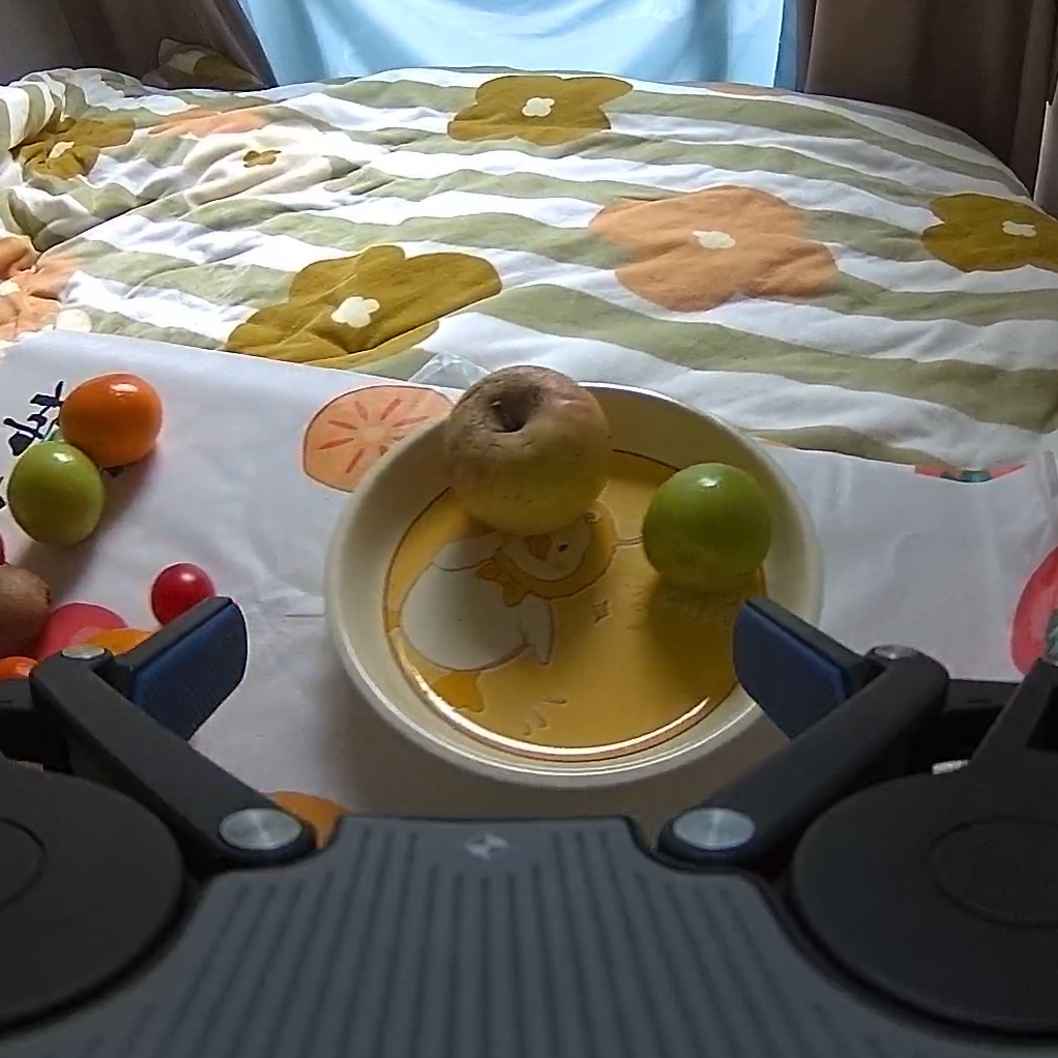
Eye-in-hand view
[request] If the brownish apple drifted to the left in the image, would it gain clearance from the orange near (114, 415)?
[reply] No
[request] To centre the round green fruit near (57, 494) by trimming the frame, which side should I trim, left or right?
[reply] Right
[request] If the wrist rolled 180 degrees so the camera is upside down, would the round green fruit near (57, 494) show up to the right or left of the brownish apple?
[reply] Right
